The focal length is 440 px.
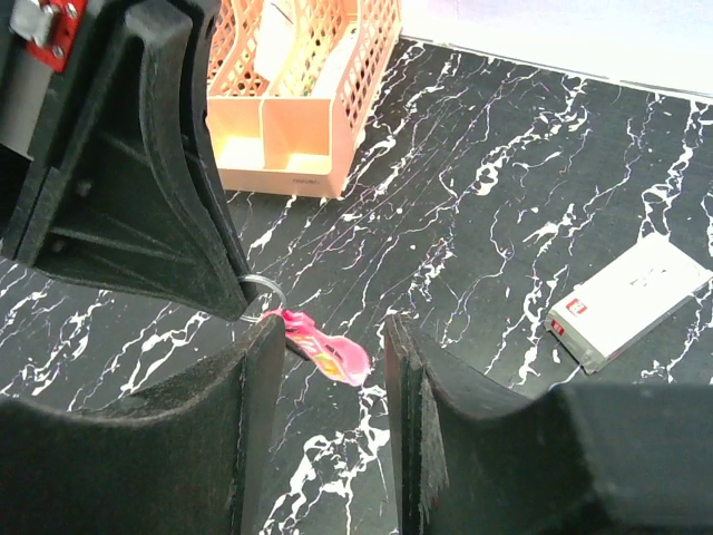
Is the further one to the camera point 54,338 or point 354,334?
point 54,338

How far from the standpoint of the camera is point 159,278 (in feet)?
0.561

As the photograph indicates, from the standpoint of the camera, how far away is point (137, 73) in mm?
111

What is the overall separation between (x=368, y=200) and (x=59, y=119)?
39.1 cm

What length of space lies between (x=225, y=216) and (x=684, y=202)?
1.397 ft

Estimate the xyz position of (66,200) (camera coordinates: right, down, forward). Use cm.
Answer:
(-8.8, -2.2, 13.1)

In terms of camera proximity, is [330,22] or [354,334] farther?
[330,22]

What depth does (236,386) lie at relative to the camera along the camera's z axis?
8.6 centimetres

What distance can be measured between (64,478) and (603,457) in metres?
0.044

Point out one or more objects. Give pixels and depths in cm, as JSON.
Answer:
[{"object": "tag", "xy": [331, 349], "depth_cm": 21.9}]

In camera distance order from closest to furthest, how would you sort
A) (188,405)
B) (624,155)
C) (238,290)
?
(188,405) → (238,290) → (624,155)

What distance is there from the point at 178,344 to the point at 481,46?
1.724 ft

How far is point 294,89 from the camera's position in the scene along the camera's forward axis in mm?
528

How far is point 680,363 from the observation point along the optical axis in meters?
0.338

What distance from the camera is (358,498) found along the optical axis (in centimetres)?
34.4

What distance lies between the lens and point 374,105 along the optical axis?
557 mm

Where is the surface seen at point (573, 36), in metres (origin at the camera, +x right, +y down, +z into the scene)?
(0.250, -0.273, 0.502)

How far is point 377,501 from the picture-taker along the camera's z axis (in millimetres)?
340
